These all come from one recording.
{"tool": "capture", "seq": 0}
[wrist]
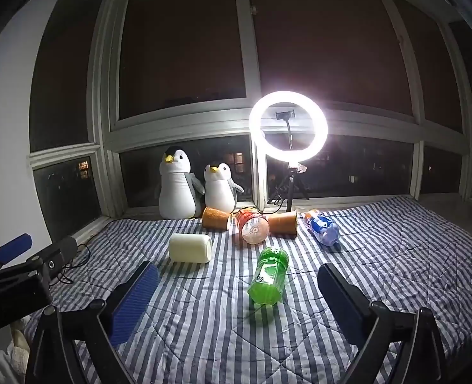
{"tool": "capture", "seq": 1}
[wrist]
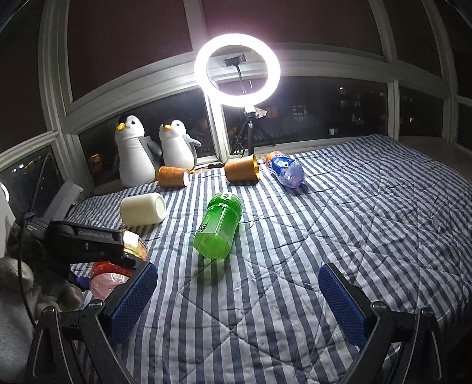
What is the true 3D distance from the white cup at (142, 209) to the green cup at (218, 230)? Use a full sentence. The Euclidean distance from the white cup at (142, 209) to the green cup at (218, 230) measures 22.2 centimetres.
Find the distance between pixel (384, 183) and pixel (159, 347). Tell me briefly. The distance of pixel (384, 183) from pixel (159, 347) is about 57.4 centimetres.
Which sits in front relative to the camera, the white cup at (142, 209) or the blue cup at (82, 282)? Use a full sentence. In the depth comparison of the white cup at (142, 209) and the blue cup at (82, 282), the closer one is the blue cup.
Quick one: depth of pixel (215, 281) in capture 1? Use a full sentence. The distance from the camera to pixel (215, 281) in capture 1 is 26.7 centimetres.
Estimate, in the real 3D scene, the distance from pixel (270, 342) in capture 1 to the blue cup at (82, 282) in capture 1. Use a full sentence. The segment joining pixel (270, 342) in capture 1 and the blue cup at (82, 282) in capture 1 has a length of 25.9 centimetres.
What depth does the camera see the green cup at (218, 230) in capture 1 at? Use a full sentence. The z-distance from the camera to the green cup at (218, 230) in capture 1 is 29.0 centimetres.
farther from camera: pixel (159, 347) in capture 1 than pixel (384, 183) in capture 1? nope
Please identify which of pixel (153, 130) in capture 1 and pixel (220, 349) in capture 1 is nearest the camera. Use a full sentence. Between pixel (153, 130) in capture 1 and pixel (220, 349) in capture 1, the one closer to the camera is pixel (220, 349) in capture 1.
